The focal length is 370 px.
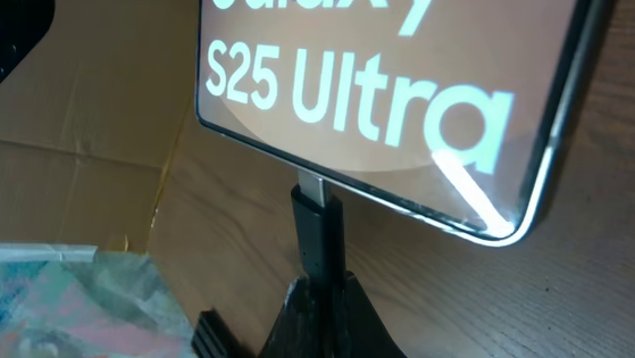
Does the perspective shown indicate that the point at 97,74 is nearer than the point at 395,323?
No

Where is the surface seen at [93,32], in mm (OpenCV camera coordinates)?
(-432, -283, 695)

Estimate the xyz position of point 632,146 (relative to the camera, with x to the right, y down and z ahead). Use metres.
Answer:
(0.214, -0.022, 0.249)

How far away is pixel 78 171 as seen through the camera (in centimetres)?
77.0

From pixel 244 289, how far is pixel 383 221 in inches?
10.70

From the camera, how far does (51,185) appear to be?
29.45 inches

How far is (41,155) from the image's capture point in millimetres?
718

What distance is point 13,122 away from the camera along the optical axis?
67.2 cm

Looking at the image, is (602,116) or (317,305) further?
(602,116)

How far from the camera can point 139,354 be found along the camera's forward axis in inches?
38.96

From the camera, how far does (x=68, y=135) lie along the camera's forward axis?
2.411 feet

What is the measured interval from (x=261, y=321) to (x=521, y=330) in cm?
33.8

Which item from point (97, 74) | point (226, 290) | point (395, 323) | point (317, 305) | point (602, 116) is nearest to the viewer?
point (317, 305)

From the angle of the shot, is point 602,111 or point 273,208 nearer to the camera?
point 602,111

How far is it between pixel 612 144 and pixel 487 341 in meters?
0.17

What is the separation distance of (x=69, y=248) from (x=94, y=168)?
18.9cm

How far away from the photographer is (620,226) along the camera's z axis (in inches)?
9.73

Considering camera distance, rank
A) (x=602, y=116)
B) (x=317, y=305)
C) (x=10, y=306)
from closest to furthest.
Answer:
(x=317, y=305) → (x=602, y=116) → (x=10, y=306)

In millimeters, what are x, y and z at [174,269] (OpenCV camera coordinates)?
(-291, 184, 749)

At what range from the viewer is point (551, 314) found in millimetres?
268

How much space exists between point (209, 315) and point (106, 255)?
16.25 inches

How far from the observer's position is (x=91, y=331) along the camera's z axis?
89.4 cm

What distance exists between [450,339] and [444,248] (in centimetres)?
7.7
